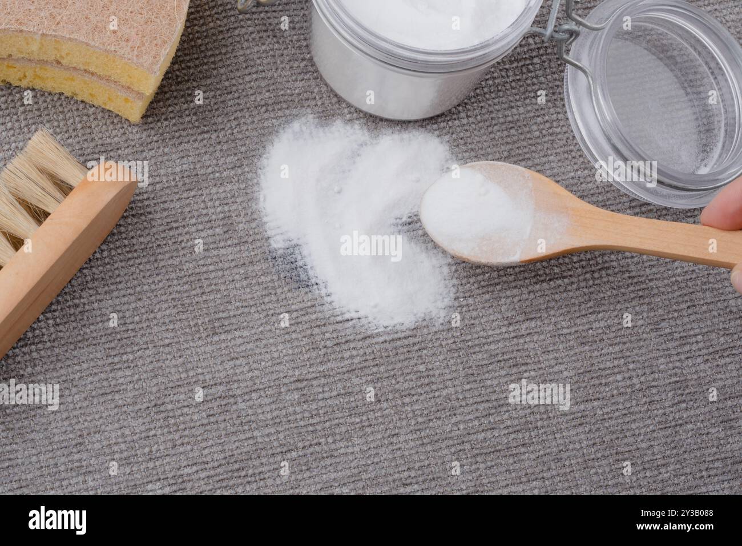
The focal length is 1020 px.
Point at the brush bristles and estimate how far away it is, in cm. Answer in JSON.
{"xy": [55, 159], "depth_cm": 42.0}
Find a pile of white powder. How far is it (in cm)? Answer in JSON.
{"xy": [358, 219], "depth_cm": 44.2}
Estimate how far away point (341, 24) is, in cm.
39.8
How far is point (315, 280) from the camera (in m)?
0.44
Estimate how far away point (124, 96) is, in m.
0.43
